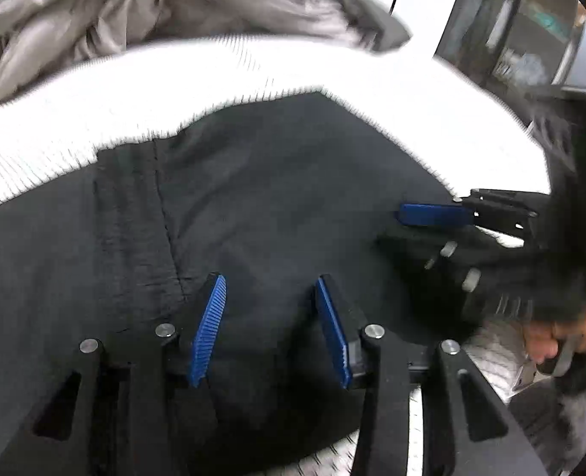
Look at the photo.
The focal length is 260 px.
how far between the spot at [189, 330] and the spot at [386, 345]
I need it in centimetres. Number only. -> 6.3
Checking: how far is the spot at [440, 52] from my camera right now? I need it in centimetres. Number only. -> 145.3
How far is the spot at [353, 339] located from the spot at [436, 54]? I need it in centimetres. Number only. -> 233.0
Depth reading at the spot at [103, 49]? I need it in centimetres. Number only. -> 34.3
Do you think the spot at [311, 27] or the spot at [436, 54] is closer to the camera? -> spot at [311, 27]
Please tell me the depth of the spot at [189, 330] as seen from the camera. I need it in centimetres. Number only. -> 7.8
